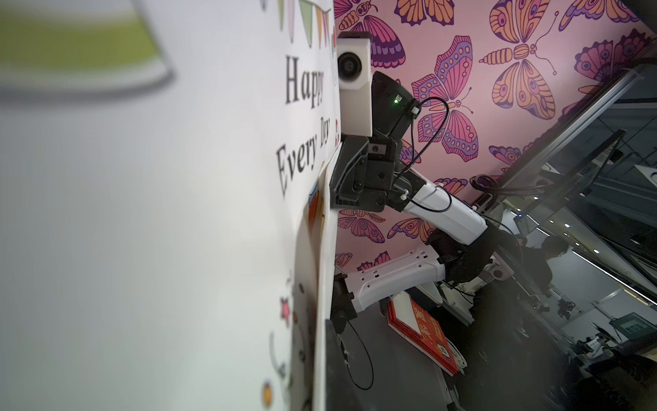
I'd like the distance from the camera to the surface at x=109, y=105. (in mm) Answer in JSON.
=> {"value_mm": 34}
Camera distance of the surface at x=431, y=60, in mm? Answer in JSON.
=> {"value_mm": 585}
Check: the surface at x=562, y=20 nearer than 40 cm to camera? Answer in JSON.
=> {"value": false}
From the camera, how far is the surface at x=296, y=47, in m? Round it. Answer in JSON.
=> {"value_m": 0.08}
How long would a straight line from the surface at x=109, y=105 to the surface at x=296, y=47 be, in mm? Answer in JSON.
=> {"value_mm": 62}
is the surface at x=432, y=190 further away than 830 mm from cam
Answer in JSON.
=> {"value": false}
